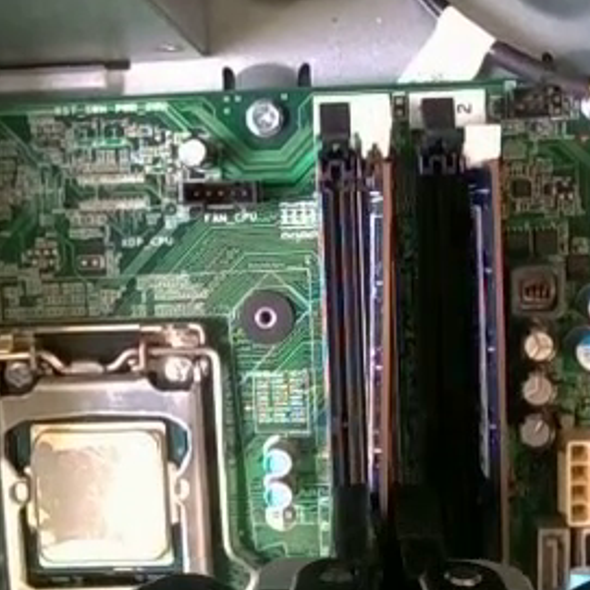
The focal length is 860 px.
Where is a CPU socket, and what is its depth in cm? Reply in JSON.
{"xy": [107, 408], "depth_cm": 18.9}
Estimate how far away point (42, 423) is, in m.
0.190
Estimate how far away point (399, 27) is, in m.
0.194
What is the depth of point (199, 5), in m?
0.185
